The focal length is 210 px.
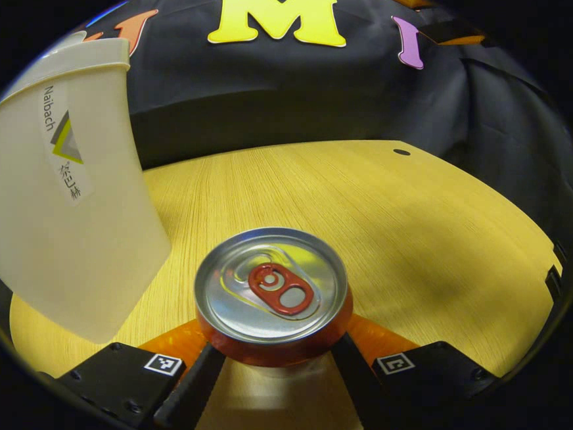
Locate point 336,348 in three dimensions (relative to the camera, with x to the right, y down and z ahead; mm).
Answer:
(27, 78, 87)

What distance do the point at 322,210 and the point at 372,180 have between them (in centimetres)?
14.6

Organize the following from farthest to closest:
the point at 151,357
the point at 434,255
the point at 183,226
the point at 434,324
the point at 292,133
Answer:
the point at 292,133
the point at 183,226
the point at 434,255
the point at 434,324
the point at 151,357

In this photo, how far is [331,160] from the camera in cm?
43.3

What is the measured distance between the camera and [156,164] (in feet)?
1.527

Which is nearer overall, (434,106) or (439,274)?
(439,274)

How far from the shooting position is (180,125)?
0.401 meters

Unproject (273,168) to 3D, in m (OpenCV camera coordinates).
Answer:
(-0.026, -0.103, 0.402)

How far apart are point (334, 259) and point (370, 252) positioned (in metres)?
0.136

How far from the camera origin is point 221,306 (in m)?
0.077

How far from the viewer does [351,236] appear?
229 mm

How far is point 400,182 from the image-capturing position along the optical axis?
34.7 cm

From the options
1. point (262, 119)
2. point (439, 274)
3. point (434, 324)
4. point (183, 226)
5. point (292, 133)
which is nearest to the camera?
point (434, 324)

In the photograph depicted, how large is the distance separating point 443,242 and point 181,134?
22.03 inches

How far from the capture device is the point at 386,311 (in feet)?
0.487

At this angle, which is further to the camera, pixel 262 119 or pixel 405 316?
pixel 262 119

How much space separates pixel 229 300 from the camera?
0.260 ft

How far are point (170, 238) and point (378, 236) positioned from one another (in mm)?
253

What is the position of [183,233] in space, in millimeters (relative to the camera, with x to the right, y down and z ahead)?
(-129, 25, 241)

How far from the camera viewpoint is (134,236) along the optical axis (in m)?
0.150

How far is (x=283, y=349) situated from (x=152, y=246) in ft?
0.572

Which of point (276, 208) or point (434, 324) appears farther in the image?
point (276, 208)

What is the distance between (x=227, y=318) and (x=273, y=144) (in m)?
0.538
